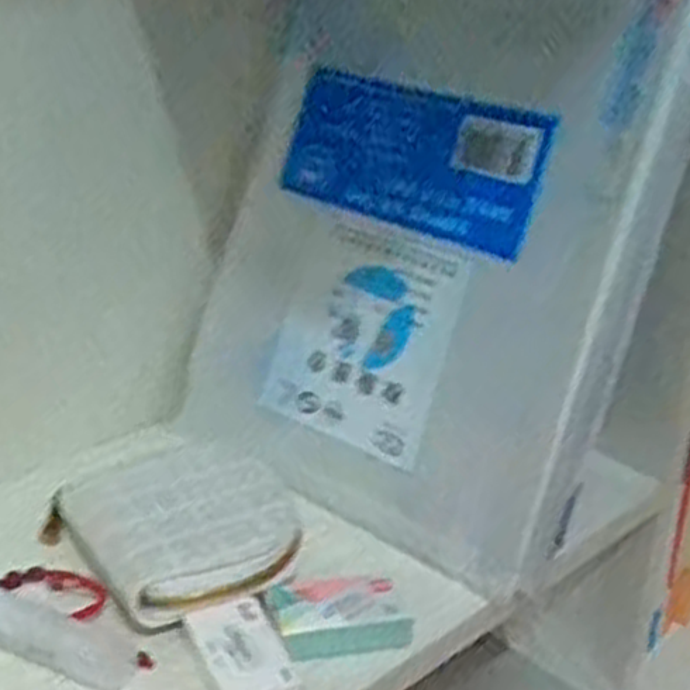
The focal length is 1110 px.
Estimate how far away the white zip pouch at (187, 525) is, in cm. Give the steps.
Endpoints: (88, 567), (285, 487)
Physical span ~ 9.4 cm
Span in pixels = sqrt((285 - 88)**2 + (567 - 487)**2) = 213 px
Depth = focal length * physical span / span in pixels = 1110 * 9.4 / 213 = 49.0 cm
